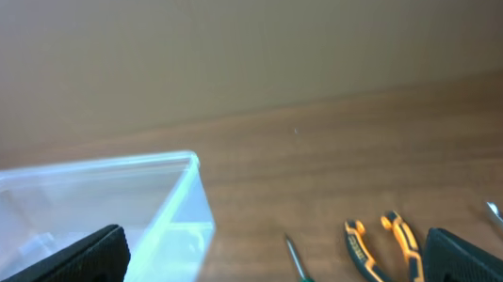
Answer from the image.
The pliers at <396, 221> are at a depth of 29 cm.
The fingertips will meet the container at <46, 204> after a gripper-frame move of 31 cm left, 18 cm down and 25 cm forward.
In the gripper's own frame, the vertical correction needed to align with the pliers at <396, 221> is 13 cm down.
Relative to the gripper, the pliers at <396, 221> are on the right.
